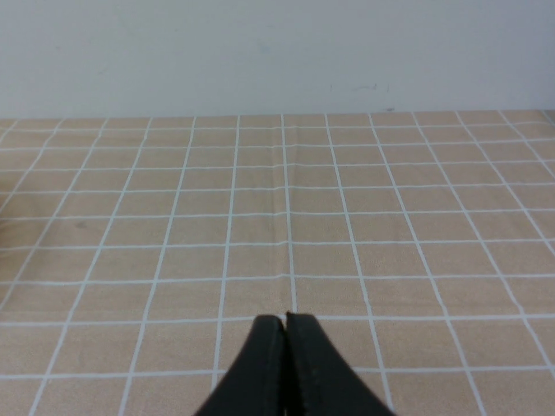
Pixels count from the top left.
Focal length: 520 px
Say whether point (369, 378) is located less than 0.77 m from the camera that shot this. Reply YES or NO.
YES

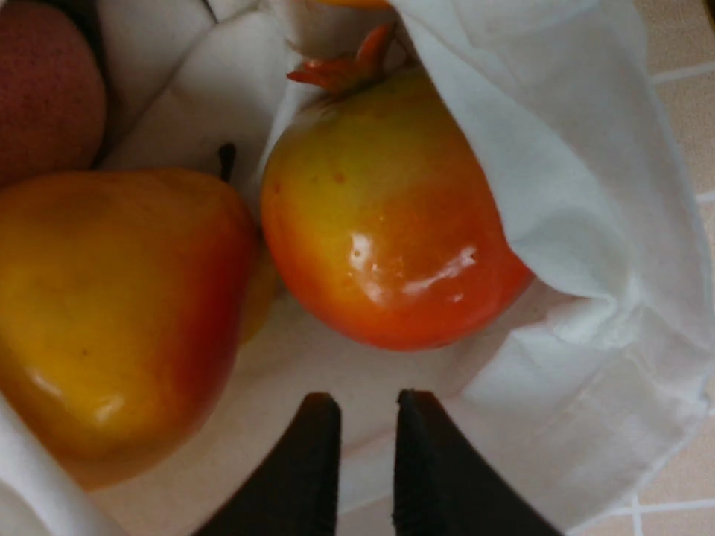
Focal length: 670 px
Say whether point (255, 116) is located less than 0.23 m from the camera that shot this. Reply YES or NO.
YES

